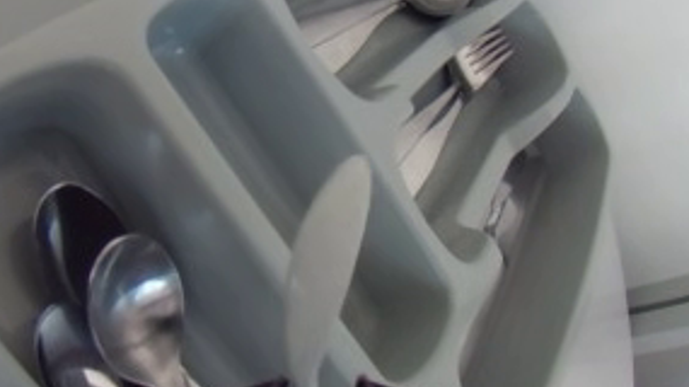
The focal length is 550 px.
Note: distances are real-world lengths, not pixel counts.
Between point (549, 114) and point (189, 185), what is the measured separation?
237mm

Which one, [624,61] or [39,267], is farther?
[624,61]

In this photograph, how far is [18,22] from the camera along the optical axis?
0.449 ft

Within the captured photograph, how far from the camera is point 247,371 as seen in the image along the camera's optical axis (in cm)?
14.0

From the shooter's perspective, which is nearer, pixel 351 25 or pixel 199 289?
pixel 199 289

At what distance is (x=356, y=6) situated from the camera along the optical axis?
0.261 metres

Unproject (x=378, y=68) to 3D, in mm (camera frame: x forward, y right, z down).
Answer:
(247, 16, -57)

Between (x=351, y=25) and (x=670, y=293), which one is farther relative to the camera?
(x=670, y=293)

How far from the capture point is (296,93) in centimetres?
15.8

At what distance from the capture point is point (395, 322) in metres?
0.170

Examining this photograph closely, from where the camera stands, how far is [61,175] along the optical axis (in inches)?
5.07

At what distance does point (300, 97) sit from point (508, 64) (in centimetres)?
22.3

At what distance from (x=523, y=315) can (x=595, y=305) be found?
19.7 centimetres

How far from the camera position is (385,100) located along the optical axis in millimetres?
178

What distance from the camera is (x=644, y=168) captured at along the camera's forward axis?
642 mm

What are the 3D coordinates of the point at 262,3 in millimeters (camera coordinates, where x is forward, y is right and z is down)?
(150, -23, -55)

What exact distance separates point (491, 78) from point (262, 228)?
24.3 cm

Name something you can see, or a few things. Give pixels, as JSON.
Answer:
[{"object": "white spoon", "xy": [322, 240]}]
